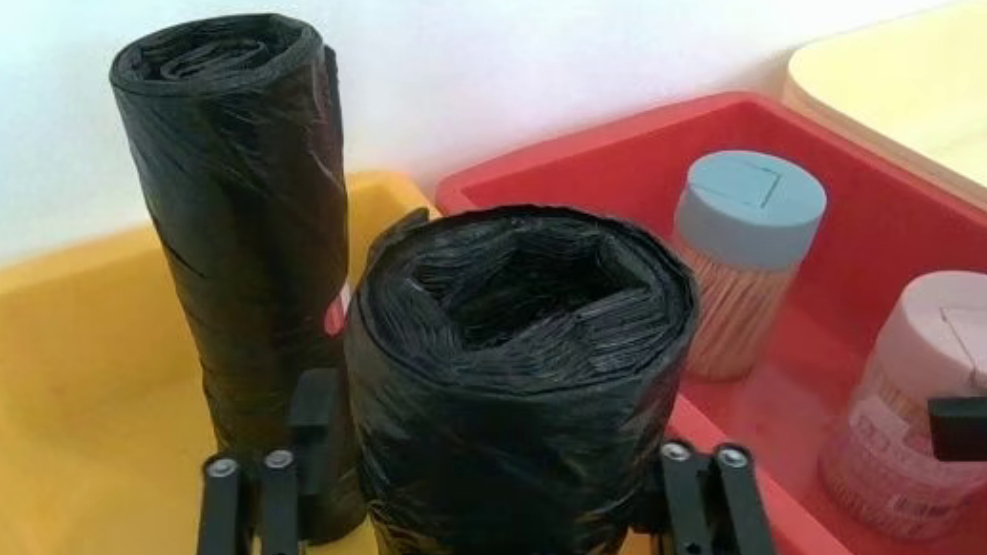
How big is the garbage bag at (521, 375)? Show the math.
Physical size: about 5.9 cm
Opposite edges: (520, 206), (523, 552)
Size in the image = sqrt((523 - 520)^2 + (552 - 206)^2) = 346 px
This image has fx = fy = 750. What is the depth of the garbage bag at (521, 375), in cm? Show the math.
Distance from the camera = focal length * physical size / size in the image = 750 * 5.9 / 346 = 12.8 cm
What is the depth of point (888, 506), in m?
0.26
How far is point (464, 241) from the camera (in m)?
0.13
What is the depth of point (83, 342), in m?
0.27
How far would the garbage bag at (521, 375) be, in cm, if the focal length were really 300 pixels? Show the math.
Distance from the camera = focal length * physical size / size in the image = 300 * 5.9 / 346 = 5.1 cm
